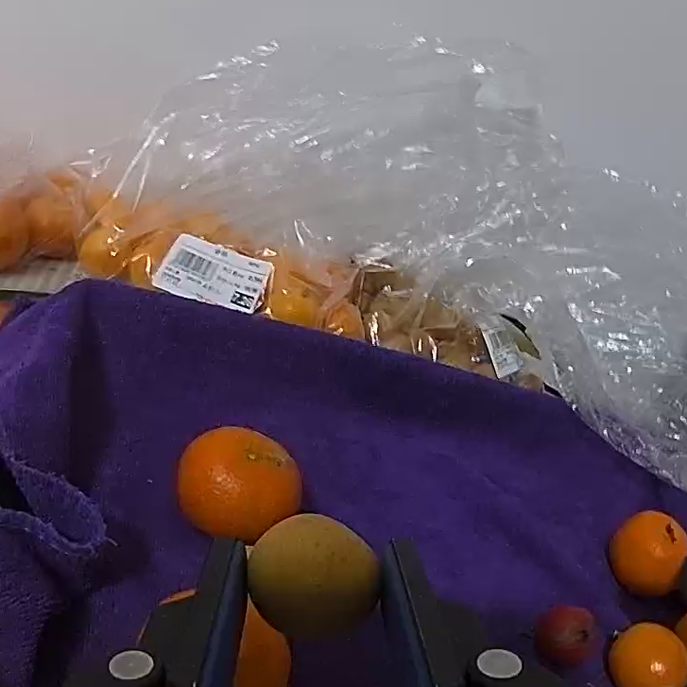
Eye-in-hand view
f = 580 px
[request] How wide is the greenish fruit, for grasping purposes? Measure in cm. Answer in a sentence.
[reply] I'd estimate 2.5cm.
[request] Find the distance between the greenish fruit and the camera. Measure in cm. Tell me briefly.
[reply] Close to 10.9cm.
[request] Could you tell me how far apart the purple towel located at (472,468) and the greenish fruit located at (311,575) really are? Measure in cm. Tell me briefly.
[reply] Roughly 18.5cm.
